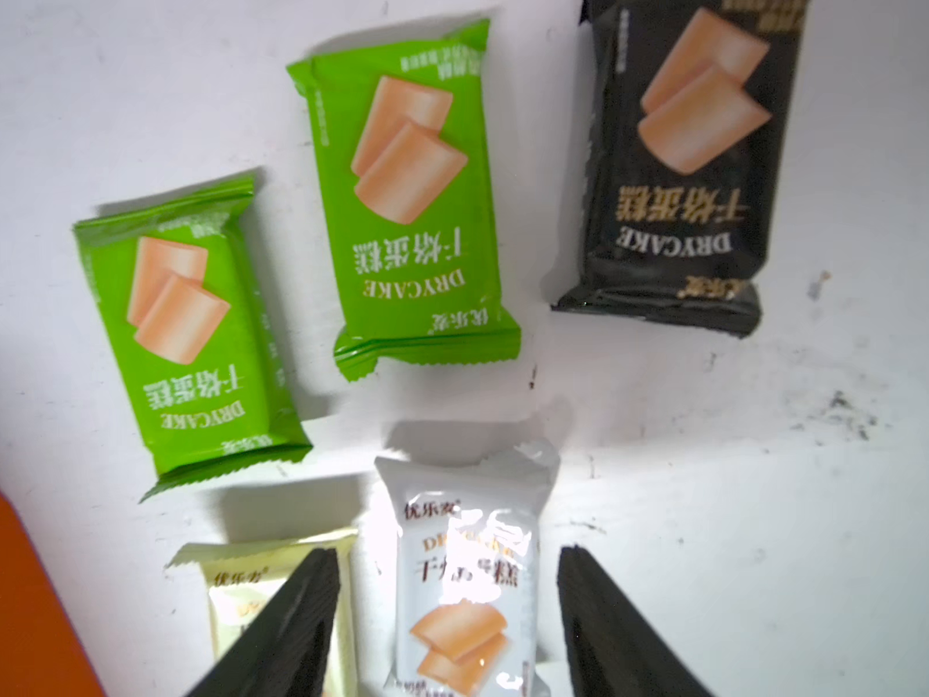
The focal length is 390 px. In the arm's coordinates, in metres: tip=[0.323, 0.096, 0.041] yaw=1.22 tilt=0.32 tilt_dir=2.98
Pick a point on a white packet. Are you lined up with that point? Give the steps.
White packet: pixel (468, 512)
Where the gripper would land: (449, 522)
Offset right in the picture: about 0.005 m
Offset up in the picture: about 0.003 m
Picture right, in the arm's axes = (cos(yaw), sin(yaw)) = (cos(1.22), sin(1.22)) = (0.344, 0.939)
Picture up, in the arm's axes = (-sin(yaw), cos(yaw)) = (-0.939, 0.344)
Move = offset right * picture right + offset up * picture up = 0.005 * (0.344, 0.939) + 0.003 * (-0.939, 0.344) = (-0.001, 0.006) m
Target = tip + move = (0.323, 0.096) + (-0.001, 0.006) = (0.322, 0.102) m
Length of the move = sqrt((-0.001)^2 + 0.006^2) = 0.006 m
Lined up (within 0.02 m)? 0.006 < 0.02, so yes
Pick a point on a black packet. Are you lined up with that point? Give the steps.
Black packet: pixel (684, 158)
Where the gripper would land: (449, 522)
Offset right in the picture: about 0.056 m
Offset up in the picture: about 0.092 m
Picture right, in the arm's axes = (cos(yaw), sin(yaw)) = (cos(1.22), sin(1.22)) = (0.344, 0.939)
Picture up, in the arm's axes = (-sin(yaw), cos(yaw)) = (-0.939, 0.344)
Move = offset right * picture right + offset up * picture up = 0.056 * (0.344, 0.939) + 0.092 * (-0.939, 0.344) = (-0.067, 0.084) m
Target = tip + move = (0.323, 0.096) + (-0.067, 0.084) = (0.256, 0.180) m
Length of the move = sqrt((-0.067)^2 + 0.084^2) = 0.107 m
Lined up (within 0.02 m)? 0.107 >= 0.02, so no
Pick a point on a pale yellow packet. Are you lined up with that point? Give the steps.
Pale yellow packet: pixel (247, 570)
Where the gripper would land: (449, 522)
Offset right in the picture: about -0.063 m
Offset up in the picture: about -0.018 m
Picture right, in the arm's axes = (cos(yaw), sin(yaw)) = (cos(1.22), sin(1.22)) = (0.344, 0.939)
Picture up, in the arm's axes = (-sin(yaw), cos(yaw)) = (-0.939, 0.344)
Move = offset right * picture right + offset up * picture up = -0.063 * (0.344, 0.939) + (-0.018) * (-0.939, 0.344) = (-0.005, -0.065) m
Target = tip + move = (0.323, 0.096) + (-0.005, -0.065) = (0.318, 0.031) m
Length of the move = sqrt((-0.005)^2 + (-0.065)^2) = 0.065 m
Lined up (within 0.02 m)? 0.065 >= 0.02, so no
